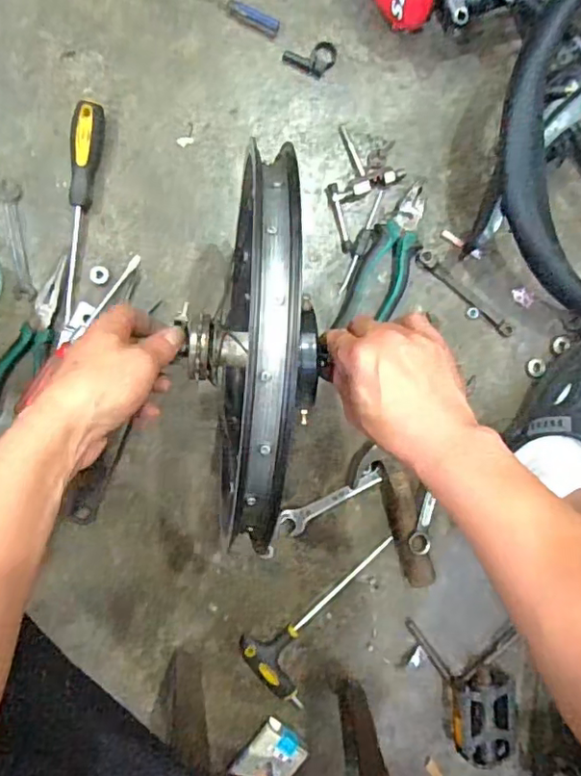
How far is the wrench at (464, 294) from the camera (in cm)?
64.9
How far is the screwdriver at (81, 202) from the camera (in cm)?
57.7
